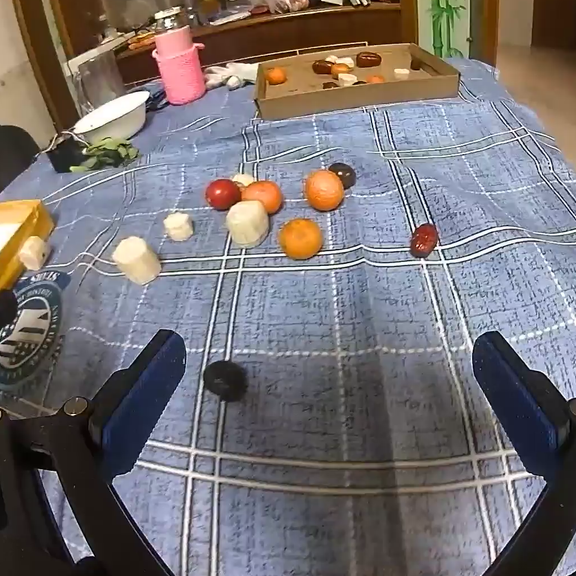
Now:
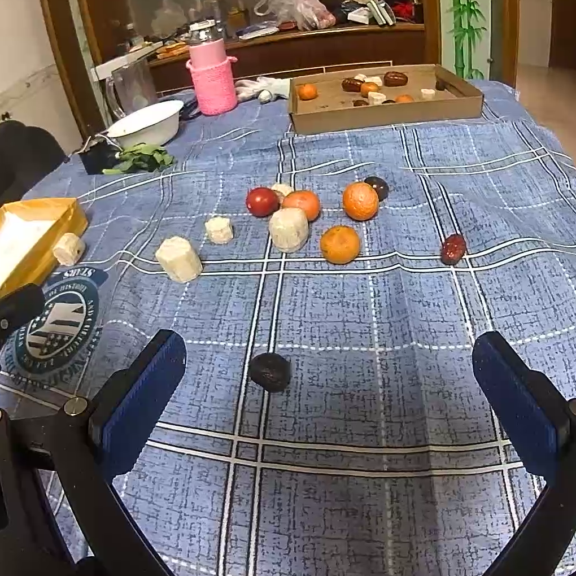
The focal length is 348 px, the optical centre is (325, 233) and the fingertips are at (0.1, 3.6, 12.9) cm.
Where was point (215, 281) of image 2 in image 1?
[174, 282]
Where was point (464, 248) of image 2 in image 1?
[436, 239]
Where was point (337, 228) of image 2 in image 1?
[297, 221]
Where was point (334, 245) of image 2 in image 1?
[293, 239]
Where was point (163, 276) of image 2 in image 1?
[123, 278]
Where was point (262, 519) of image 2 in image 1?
[222, 536]
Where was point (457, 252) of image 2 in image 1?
[428, 244]
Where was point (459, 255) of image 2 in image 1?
[431, 247]
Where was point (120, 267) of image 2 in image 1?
[81, 270]
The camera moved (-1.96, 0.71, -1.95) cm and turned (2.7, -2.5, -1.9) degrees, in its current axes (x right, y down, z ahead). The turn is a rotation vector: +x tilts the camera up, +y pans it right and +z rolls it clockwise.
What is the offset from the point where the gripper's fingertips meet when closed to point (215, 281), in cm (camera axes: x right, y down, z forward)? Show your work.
In image 1: (174, 282)
Lens distortion: too large to triangulate
Depth by eye: about 28.3 cm
Right of the camera: about -9.4 cm
Down from the camera: about 4.1 cm
Offset = (right, down, depth) - fingertips = (-9.4, 4.1, 28.3) - (0.1, 3.6, 12.9) = (-9.5, 0.5, 15.4) cm
If I closed now, would that point be between the fingertips? no
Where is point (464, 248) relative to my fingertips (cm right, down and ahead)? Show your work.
In image 1: (436, 239)
Lens distortion: too large to triangulate
Depth by eye: about 26.4 cm
Right of the camera: about 11.2 cm
Down from the camera: about 1.3 cm
Offset = (right, down, depth) - fingertips = (11.2, 1.3, 26.4) - (0.1, 3.6, 12.9) = (11.1, -2.3, 13.5) cm
If I closed now, would that point be between the fingertips? no
